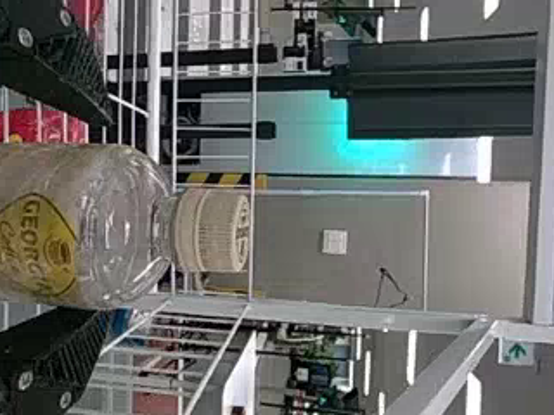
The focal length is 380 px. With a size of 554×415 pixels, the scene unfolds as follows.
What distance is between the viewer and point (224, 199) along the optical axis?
0.13m

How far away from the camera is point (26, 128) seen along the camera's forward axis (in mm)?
340

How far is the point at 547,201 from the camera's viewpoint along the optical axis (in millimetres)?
324

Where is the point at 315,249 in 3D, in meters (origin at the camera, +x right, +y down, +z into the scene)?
(0.201, 0.224, 1.998)

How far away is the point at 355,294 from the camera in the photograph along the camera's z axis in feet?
6.48

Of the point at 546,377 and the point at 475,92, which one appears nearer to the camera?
the point at 475,92

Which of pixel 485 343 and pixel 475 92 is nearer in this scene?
pixel 485 343

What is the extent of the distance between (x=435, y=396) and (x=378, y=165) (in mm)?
1909

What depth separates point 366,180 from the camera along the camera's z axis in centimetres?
199.0

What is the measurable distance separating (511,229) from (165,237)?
2.12 meters

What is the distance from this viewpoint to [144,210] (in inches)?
5.11

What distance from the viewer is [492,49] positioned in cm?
125.2

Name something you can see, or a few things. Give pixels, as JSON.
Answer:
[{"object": "clear bottle", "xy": [57, 225]}]

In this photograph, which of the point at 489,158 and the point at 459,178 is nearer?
the point at 459,178

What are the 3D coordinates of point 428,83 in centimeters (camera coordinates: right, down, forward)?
(48.5, -39.9, 123.2)

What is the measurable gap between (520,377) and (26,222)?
3364mm

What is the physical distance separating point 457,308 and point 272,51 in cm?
152.3

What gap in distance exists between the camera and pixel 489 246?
1.90 m
